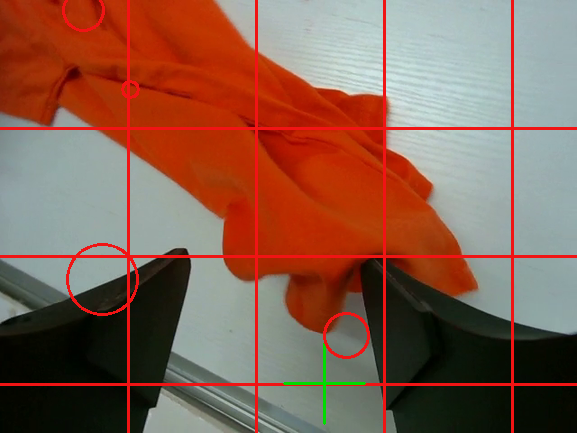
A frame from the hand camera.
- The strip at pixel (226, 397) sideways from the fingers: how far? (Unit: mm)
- left by 45 mm
